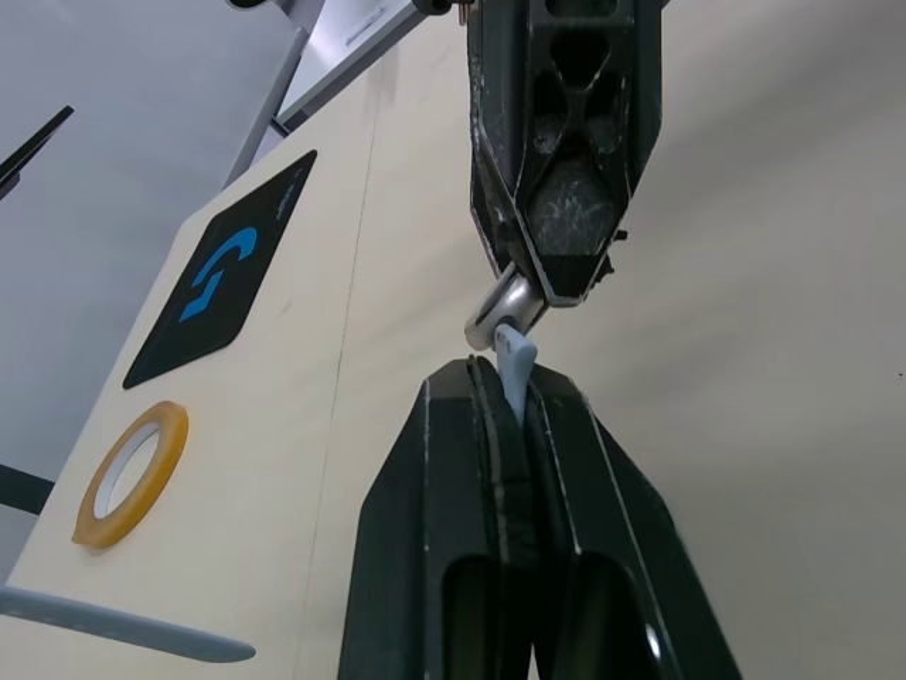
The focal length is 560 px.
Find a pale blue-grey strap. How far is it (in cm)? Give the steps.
Position in the image: (513, 361)
Edge pixels: (515, 329), (515, 418)
Span in the image = 418 - 329 = 89 px
Physical span ~ 1.3 cm
Depth = focal length * physical span / span in the image = 560 * 1.3 / 89 = 8.2 cm
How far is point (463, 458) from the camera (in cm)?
6.5
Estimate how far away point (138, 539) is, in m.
0.427
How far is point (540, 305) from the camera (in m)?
0.094
